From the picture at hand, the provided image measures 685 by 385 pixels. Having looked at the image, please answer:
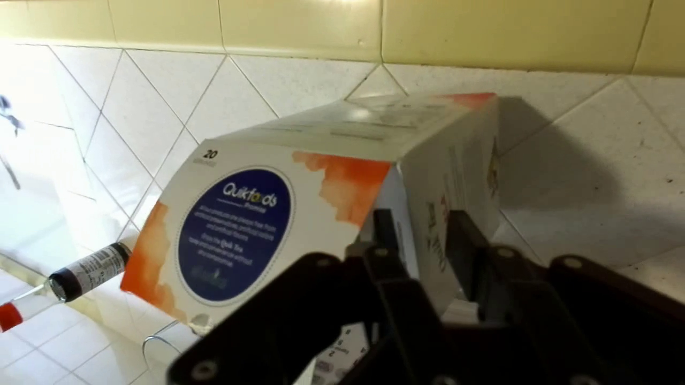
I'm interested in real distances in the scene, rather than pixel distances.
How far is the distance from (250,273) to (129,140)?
41.0cm

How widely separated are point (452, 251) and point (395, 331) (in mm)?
86

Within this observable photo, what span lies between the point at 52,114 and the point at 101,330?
0.41 metres

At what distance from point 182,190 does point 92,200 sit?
49.6cm

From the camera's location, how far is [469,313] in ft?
0.99

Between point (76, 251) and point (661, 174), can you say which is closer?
point (661, 174)

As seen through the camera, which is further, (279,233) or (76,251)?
(76,251)

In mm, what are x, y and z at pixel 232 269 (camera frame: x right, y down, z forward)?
(-48, 32, 166)

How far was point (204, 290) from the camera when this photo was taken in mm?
169

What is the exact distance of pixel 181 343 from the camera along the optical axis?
1.126 ft

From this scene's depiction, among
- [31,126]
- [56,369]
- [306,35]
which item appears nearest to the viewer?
[306,35]

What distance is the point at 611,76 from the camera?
0.759 feet

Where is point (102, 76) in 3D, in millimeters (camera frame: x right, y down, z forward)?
(-286, -139, 462)

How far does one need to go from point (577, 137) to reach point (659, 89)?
47mm

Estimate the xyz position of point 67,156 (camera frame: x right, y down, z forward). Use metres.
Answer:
(-0.410, -0.056, 0.579)

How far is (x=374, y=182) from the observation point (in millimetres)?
154

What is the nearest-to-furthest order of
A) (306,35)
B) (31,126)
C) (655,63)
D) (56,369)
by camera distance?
(655,63)
(306,35)
(31,126)
(56,369)

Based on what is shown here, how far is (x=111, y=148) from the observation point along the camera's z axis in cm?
51.4

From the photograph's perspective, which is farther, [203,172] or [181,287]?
[203,172]

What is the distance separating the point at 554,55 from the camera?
24.0 cm

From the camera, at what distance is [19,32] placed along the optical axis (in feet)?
1.64

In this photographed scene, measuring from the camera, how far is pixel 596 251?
0.27 m

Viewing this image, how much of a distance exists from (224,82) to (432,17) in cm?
20.8
